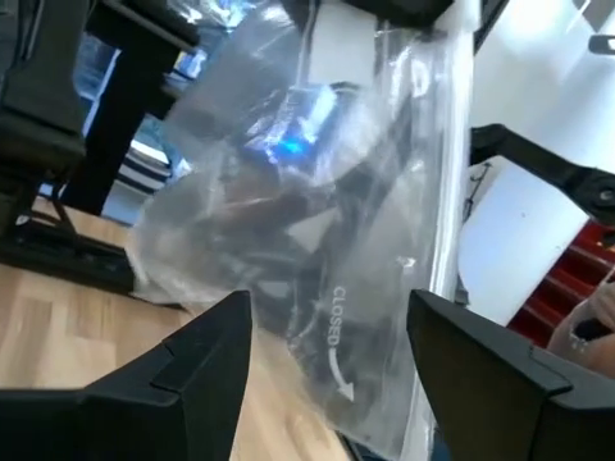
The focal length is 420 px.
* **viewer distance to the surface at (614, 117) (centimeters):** 257.1
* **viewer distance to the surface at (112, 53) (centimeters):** 71.3
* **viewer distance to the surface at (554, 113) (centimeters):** 271.3
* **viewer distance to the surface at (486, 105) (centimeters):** 271.3
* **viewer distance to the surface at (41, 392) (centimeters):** 3.5
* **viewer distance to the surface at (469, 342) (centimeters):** 7.5
